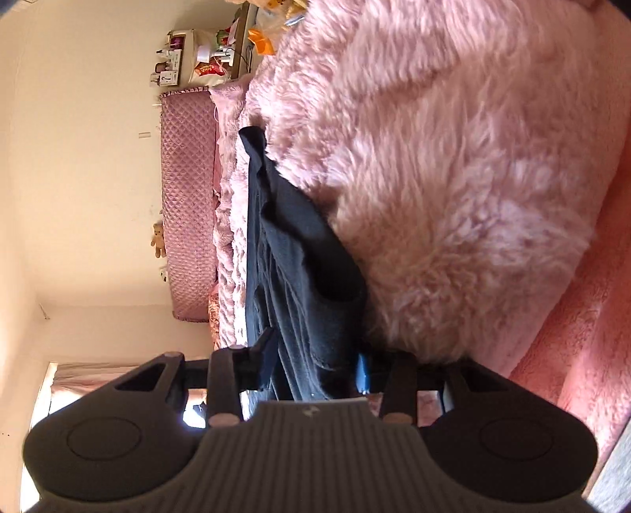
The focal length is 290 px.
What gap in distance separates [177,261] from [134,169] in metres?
0.89

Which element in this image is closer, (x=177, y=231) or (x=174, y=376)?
(x=174, y=376)

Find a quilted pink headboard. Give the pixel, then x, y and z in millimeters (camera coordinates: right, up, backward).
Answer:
[187,205], at (-950, 458, -2106)

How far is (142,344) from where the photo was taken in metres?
2.27

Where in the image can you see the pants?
[300, 253]

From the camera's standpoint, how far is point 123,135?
1872 mm

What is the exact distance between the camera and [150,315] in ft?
8.62

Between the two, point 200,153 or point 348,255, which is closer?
point 348,255

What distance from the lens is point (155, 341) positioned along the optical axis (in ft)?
7.71

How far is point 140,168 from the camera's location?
2.07m

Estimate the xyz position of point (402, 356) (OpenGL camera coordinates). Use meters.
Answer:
(0.031, -0.031, -0.094)

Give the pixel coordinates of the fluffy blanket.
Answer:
(454, 158)

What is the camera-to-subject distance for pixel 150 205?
7.437ft

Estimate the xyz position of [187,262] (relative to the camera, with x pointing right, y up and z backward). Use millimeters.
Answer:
(-1052, 23, -2361)

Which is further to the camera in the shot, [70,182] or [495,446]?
[70,182]

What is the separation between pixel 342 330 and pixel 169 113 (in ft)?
7.29

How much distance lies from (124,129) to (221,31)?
110.7 cm

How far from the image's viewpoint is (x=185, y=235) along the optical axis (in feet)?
7.33

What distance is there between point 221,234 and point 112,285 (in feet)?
7.38

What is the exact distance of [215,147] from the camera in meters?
1.90
